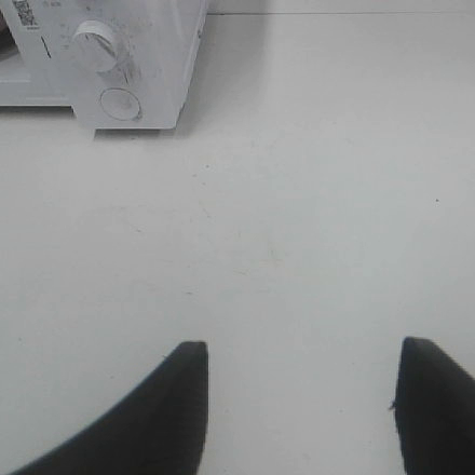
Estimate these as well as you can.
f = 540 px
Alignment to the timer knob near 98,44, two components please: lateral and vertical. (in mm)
154 millimeters left and 63 millimeters up
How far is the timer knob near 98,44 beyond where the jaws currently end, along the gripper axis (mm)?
361 millimeters
